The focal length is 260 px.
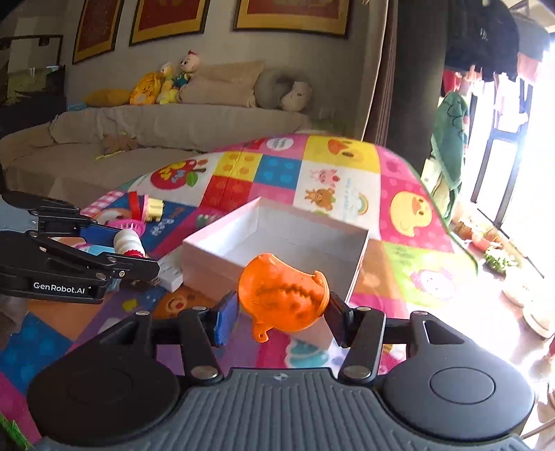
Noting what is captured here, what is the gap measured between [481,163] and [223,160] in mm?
3213

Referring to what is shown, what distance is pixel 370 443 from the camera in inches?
1.34

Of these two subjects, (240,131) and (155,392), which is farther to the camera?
(240,131)

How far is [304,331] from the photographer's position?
258 millimetres

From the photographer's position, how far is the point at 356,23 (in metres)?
1.043

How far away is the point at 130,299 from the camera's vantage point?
0.274 meters

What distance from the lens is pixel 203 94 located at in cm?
123.6

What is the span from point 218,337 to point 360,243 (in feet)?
1.103

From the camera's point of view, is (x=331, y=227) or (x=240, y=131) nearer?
(x=331, y=227)

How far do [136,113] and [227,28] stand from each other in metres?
0.787

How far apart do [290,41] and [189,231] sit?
134.3 centimetres

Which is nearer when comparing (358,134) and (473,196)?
(358,134)

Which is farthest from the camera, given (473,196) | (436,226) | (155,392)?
(473,196)

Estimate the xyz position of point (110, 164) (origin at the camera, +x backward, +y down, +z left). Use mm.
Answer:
(-1019, -335, 815)

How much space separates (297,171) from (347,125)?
0.735 metres

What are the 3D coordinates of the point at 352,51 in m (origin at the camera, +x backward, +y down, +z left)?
(-1.133, -1.013, -0.398)

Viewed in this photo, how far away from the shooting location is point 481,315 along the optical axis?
33.1cm

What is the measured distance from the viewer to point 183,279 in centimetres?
31.1

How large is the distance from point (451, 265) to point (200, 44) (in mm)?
1757

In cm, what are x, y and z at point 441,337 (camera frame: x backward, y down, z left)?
(-7.0, 3.4, -5.4)

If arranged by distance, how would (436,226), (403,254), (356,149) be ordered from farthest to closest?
(356,149) > (436,226) > (403,254)

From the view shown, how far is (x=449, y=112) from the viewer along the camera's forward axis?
3.762 ft

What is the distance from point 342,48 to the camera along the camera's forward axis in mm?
1138
